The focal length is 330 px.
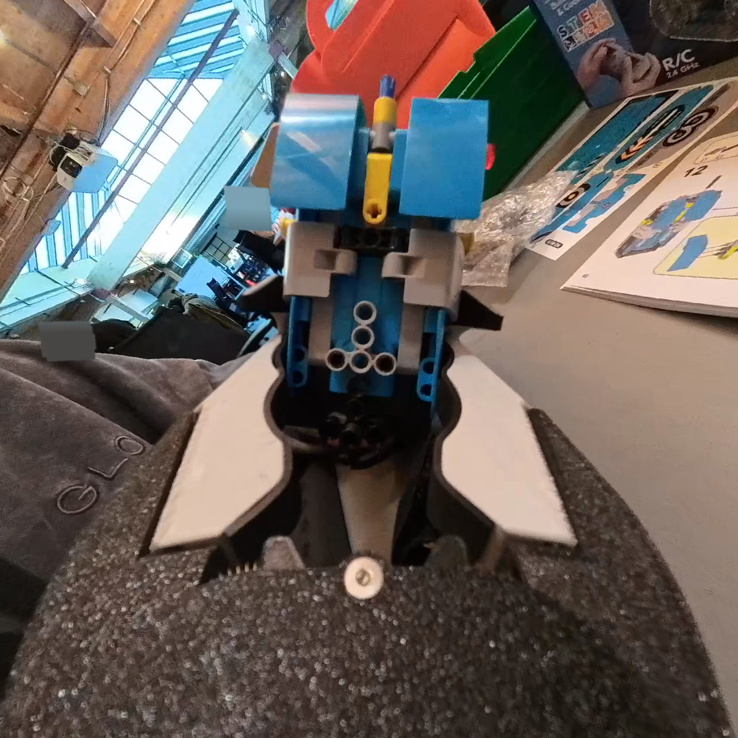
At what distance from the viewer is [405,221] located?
4.27 inches

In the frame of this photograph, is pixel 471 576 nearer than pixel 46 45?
Yes

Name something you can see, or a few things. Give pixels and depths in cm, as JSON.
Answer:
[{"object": "green bin", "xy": [516, 83], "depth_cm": 35.3}, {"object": "orange bin", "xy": [392, 28], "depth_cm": 47.9}, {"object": "box", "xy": [613, 28], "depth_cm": 27.9}, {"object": "booklet", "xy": [677, 250], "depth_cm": 18.8}]

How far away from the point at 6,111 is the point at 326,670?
204.68 inches

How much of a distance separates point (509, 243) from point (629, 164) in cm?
11.8

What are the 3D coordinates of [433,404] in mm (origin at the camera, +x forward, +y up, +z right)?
(118, -12, 23)

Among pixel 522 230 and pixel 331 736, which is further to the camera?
pixel 522 230

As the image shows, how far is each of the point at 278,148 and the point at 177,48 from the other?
6677mm

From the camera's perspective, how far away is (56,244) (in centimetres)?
492.7

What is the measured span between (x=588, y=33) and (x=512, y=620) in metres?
0.45

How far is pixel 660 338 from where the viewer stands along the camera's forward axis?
176 millimetres

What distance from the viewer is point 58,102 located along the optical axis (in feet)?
11.22

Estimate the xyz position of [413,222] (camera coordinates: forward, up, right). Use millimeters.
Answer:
(109, 49, 14)

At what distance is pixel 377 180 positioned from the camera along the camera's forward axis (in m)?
0.10

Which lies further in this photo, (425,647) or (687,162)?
(687,162)

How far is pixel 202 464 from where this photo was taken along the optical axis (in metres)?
0.07

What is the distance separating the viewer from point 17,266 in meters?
3.94

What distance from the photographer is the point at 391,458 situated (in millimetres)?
274
